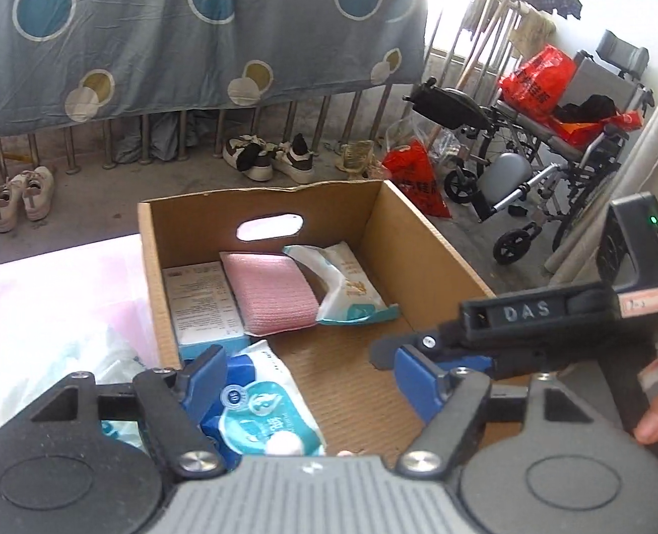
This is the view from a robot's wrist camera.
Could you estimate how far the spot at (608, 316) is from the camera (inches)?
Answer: 5.4 in.
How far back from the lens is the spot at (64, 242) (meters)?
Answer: 0.929 m.
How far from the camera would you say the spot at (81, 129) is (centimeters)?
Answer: 110.7 cm.
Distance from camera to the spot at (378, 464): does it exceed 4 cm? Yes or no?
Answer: Yes.
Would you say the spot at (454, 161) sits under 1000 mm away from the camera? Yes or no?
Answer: No.
